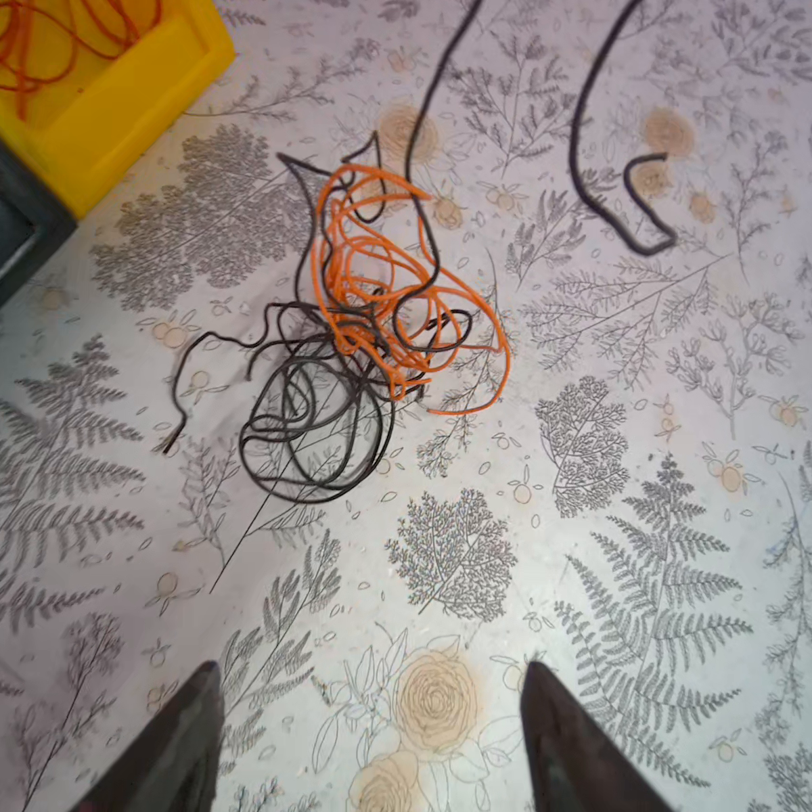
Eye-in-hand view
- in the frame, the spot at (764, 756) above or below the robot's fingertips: below
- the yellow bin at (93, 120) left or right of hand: left
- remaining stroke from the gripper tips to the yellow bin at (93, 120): 174 mm
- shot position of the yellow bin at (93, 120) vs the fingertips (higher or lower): higher
